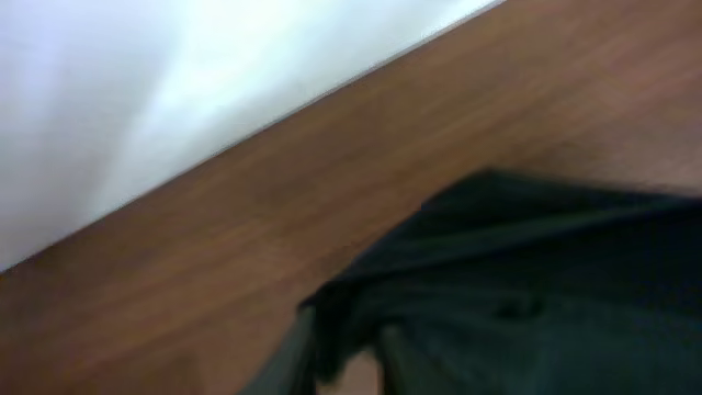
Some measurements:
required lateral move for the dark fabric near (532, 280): right
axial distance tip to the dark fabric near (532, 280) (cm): 15.4
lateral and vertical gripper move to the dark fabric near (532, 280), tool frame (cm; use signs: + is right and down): [14.4, 11.1]
